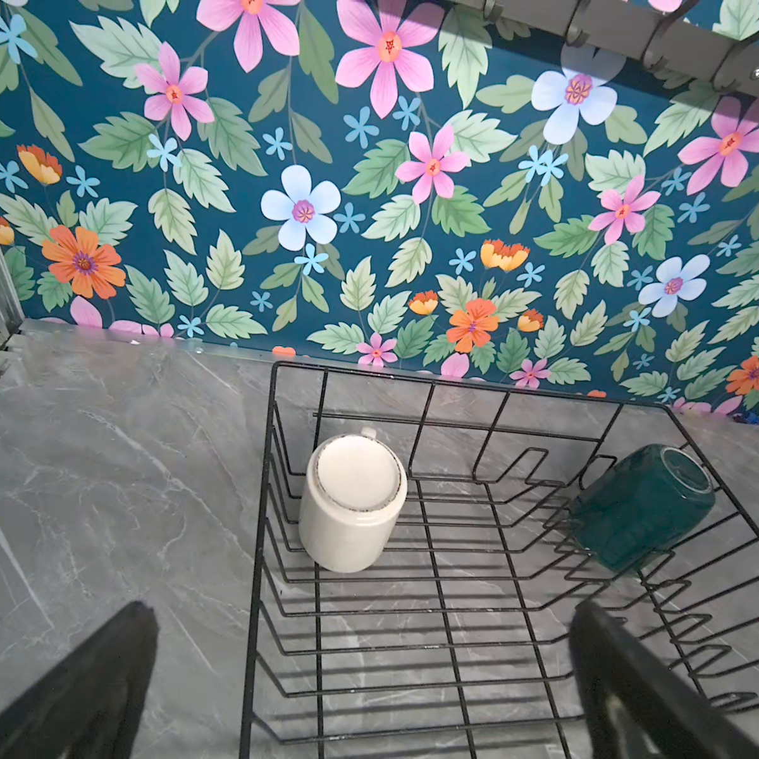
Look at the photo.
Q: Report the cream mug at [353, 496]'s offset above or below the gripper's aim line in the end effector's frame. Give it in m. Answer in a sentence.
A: The up/down move of the end effector in its own frame that lines it up with the cream mug at [353, 496] is 0.133 m down.
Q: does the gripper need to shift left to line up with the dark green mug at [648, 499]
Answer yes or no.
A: no
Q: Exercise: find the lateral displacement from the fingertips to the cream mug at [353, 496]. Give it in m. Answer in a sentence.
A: The lateral offset of the cream mug at [353, 496] from the gripper fingertips is 0.012 m to the left.
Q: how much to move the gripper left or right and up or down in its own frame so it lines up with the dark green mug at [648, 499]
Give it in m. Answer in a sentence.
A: To center the dark green mug at [648, 499] on the tool axis, the gripper moves 0.252 m to the right and 0.172 m down.
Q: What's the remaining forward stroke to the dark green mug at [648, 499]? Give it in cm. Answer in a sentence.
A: The approach-axis offset between the TCP and the dark green mug at [648, 499] is 23.2 cm.
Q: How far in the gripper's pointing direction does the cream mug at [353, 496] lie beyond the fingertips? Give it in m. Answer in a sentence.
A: The fingertips would draw level with the cream mug at [353, 496] after a forward move of 0.192 m.
